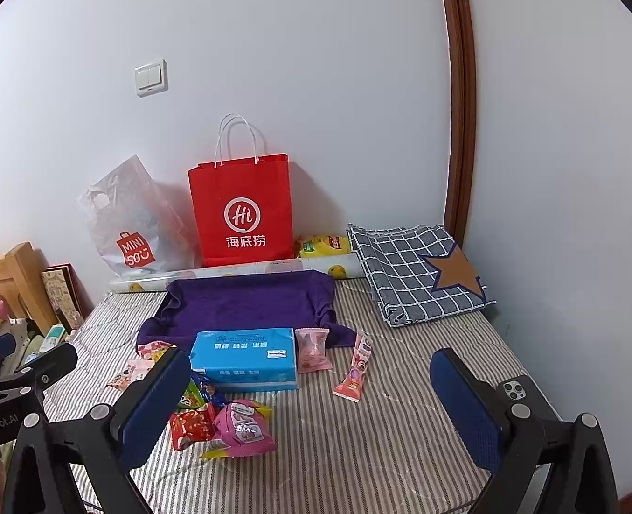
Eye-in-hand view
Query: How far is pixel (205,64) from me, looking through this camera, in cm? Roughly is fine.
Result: 55
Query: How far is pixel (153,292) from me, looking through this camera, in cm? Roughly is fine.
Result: 63
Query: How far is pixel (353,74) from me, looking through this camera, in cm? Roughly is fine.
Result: 60
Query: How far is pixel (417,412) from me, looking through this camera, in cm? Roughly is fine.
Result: 34
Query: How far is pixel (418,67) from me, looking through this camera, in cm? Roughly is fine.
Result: 60
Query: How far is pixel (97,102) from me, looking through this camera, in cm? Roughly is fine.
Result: 53
